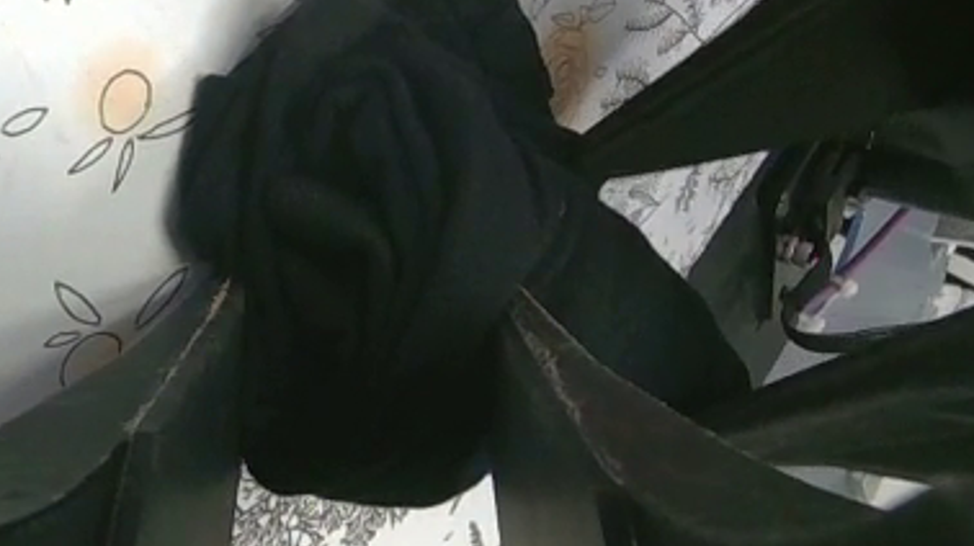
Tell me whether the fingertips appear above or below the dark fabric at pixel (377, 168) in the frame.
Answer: below
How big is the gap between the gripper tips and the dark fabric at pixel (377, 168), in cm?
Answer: 2.4
